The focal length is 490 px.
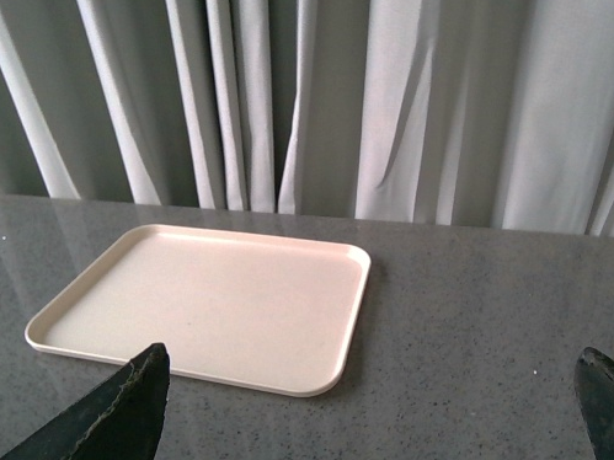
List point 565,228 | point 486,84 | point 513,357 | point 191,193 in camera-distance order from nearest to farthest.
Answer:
point 513,357, point 486,84, point 565,228, point 191,193

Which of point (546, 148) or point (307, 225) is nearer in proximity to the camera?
point (546, 148)

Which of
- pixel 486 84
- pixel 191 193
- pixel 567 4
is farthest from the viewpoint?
pixel 191 193

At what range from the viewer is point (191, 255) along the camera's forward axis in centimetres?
59.0

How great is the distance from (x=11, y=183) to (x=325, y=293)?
55.4cm

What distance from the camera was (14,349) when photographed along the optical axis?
45.9 cm

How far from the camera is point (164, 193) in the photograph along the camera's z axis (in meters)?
0.71

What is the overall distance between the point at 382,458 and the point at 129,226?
0.46m

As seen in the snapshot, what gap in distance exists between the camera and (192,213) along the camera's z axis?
69.0cm

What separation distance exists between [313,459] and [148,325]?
0.22 metres

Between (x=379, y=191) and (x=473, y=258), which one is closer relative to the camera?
(x=473, y=258)

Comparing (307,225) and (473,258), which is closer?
(473,258)

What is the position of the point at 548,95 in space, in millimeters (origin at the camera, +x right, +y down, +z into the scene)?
(253, -141, 504)

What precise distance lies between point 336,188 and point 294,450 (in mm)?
377

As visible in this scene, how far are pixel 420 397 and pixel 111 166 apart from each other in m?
0.55

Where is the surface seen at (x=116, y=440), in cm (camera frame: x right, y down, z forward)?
(-3.0, 3.4, 7.8)

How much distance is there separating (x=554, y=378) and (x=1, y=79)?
76.4cm

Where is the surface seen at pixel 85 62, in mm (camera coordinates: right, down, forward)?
(-281, -213, 644)

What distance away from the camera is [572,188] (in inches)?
21.60

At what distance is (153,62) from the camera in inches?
24.53

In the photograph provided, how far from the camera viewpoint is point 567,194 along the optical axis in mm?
554

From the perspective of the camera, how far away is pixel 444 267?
54.7 cm

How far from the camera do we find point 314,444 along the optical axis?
0.35 m
